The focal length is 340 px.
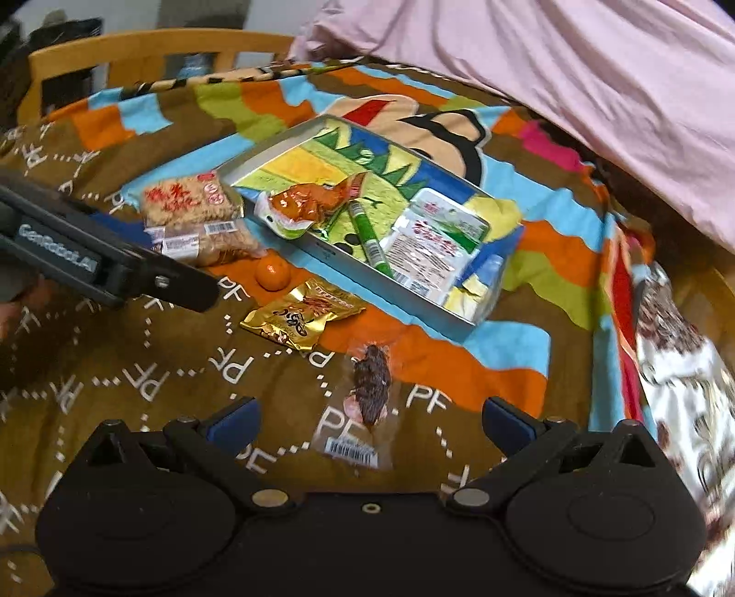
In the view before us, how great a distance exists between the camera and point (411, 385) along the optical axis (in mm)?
262

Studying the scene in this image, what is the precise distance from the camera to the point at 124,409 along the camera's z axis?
0.577 ft

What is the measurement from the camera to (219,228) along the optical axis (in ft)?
0.974

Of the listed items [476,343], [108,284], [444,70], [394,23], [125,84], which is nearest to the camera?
[108,284]

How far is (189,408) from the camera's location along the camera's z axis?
198 millimetres

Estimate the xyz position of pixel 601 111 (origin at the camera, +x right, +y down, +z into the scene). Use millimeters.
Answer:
(438, -391, 459)

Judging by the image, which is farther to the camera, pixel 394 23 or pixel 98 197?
pixel 394 23

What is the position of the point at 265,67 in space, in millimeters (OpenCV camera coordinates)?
(-235, -546, 582)

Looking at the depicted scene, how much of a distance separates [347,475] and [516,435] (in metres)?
0.129

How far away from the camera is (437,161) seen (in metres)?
0.506

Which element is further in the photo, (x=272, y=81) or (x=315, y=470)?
(x=272, y=81)

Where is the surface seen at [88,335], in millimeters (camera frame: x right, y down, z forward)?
(-206, 14, 186)

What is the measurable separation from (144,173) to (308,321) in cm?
27.6

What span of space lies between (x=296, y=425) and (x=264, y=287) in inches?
5.50

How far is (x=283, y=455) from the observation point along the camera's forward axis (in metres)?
0.196

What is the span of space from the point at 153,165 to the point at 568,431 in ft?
1.467

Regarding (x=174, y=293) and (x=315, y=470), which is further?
(x=315, y=470)

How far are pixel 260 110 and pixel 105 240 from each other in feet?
1.687

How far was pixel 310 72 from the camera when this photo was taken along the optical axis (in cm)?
59.0

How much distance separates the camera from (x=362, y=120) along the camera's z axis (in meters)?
0.514

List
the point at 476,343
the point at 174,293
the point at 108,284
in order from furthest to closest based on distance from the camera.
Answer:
the point at 476,343
the point at 174,293
the point at 108,284

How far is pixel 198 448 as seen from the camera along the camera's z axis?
7.1 centimetres

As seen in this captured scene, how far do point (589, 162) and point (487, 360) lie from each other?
52.0 cm
